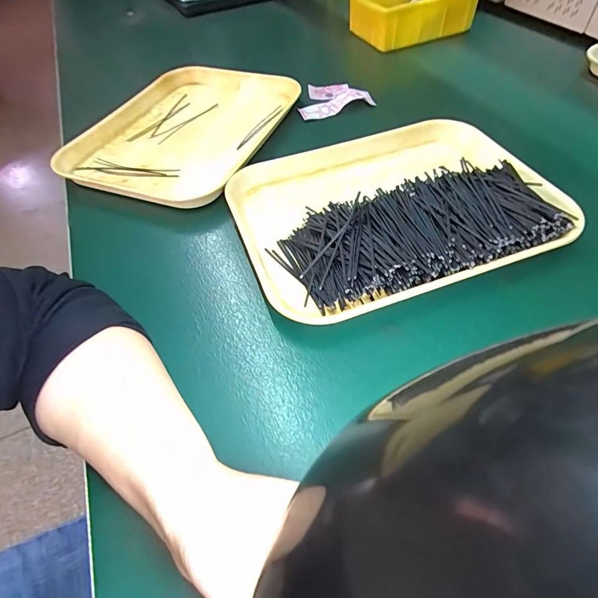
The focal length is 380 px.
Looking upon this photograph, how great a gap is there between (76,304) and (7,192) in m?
2.15

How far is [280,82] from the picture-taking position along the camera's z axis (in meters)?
0.55

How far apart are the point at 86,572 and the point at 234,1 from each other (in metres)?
0.99

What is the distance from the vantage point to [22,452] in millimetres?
1034

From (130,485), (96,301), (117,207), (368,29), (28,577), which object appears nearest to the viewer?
(130,485)

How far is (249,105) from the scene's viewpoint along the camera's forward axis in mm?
528

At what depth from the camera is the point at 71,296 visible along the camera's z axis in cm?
25.7

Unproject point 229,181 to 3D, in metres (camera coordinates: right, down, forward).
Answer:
(-0.075, -0.126, 0.406)

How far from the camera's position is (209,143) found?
1.704 ft

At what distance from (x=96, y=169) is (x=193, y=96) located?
7.94 inches

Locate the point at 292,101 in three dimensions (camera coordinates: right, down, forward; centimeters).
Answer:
(-0.9, -26.7, 51.2)

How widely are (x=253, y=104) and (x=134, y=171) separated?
0.19 meters

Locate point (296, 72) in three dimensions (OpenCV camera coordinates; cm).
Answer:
(-0.8, -68.8, 115.4)

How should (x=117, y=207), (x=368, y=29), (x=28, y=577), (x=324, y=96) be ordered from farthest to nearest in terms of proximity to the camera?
(x=368, y=29) → (x=324, y=96) → (x=117, y=207) → (x=28, y=577)

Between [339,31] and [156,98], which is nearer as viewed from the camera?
[156,98]

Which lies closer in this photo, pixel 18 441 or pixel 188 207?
pixel 188 207

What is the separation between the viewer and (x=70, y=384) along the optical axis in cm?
23.0

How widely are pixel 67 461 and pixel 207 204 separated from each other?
3.092ft

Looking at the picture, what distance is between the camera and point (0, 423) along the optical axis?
1.08m

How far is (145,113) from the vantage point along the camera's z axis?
54.5 centimetres

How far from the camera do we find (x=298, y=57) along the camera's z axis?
1094mm

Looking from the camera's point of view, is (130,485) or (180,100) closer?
(130,485)

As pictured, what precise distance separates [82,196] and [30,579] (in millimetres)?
398
